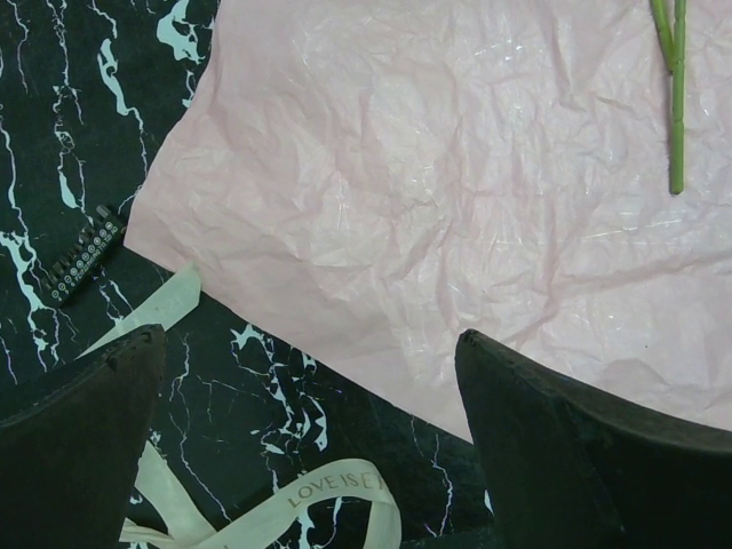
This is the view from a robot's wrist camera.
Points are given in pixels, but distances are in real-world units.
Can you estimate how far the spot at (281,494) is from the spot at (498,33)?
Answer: ~305 mm
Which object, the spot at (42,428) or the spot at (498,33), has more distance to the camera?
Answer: The spot at (498,33)
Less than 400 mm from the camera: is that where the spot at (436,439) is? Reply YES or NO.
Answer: YES
